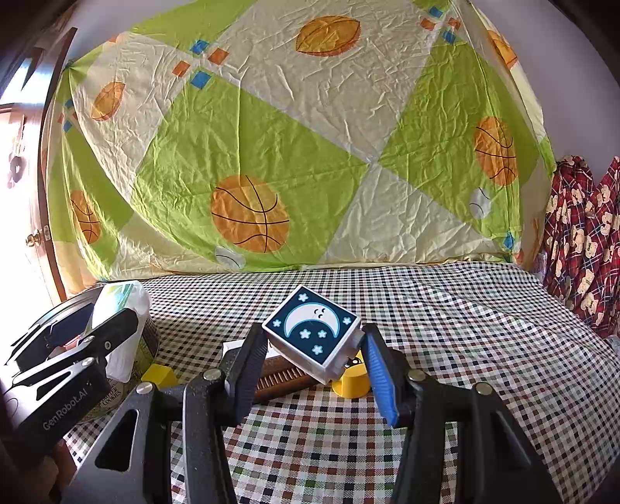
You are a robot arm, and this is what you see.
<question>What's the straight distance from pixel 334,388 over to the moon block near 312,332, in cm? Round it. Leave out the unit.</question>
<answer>13</answer>
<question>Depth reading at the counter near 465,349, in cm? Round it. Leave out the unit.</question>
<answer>22</answer>
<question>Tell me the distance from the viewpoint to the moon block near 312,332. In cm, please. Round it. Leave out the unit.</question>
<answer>11</answer>
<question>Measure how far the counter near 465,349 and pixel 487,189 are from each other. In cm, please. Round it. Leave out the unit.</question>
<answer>37</answer>
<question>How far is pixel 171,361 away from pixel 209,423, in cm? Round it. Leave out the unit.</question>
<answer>25</answer>
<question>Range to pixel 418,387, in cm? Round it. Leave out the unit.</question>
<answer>6</answer>
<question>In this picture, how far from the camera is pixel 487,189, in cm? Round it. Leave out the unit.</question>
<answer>39</answer>
